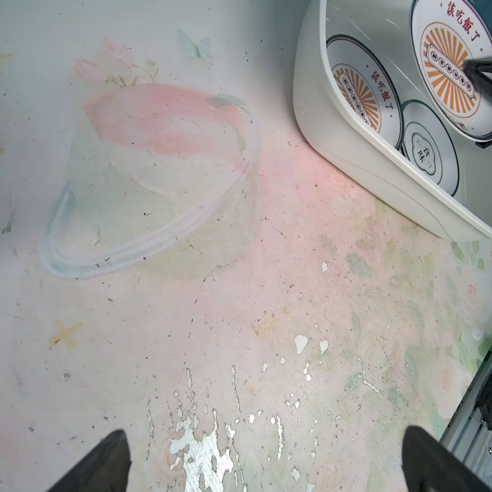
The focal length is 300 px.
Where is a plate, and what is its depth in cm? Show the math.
Position in the image: (365, 83)
Edges: (332, 36), (401, 137)
Apparent size = sqrt((401 - 332)^2 + (137 - 36)^2) = 122 px
True size ≈ 17.1 cm
Distance = focal length * true size / apparent size = 300 * 17.1 / 122 = 42.0 cm
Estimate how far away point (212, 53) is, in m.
0.346
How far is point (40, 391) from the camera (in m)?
0.217
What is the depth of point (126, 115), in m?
0.283
